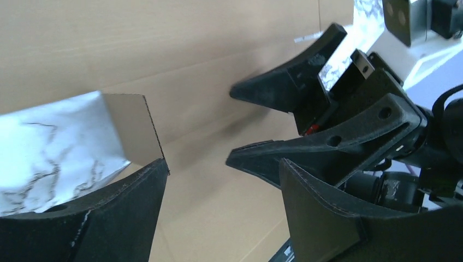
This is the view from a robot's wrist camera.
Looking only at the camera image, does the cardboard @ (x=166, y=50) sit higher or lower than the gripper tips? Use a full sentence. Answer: The cardboard @ (x=166, y=50) is higher in the camera image.
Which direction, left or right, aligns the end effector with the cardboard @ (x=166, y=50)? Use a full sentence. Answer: Compared with the jaws, the cardboard @ (x=166, y=50) is off to the left.
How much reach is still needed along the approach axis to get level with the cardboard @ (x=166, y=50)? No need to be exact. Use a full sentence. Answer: The along-axis distance from the fingertips to the cardboard @ (x=166, y=50) works out to 0.10 meters.
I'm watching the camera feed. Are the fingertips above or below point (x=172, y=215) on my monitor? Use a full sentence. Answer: In the shot, the fingertips are above point (x=172, y=215).
